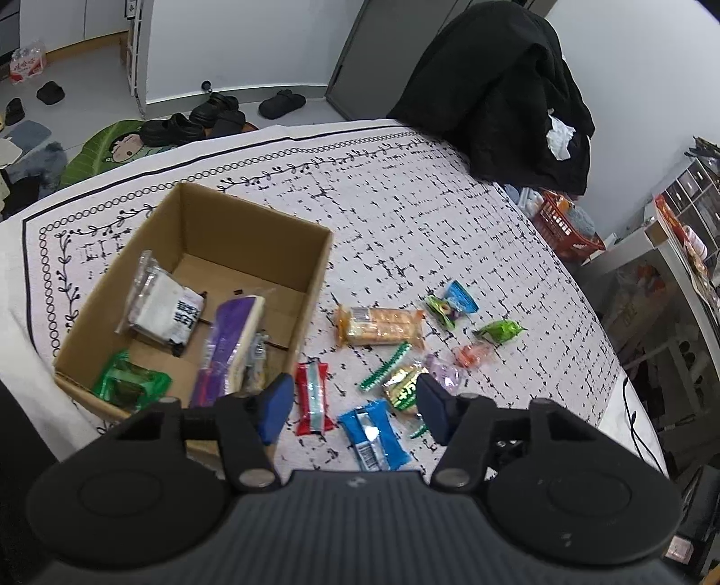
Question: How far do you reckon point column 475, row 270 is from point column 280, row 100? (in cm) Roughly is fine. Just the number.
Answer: 126

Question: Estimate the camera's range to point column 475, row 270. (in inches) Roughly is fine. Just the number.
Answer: 18

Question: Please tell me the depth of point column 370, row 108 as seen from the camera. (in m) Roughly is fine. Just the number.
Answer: 1.32

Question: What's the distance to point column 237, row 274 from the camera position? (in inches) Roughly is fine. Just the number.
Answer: 13

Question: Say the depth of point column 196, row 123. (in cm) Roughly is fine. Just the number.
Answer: 101

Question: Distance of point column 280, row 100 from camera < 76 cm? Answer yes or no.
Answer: no

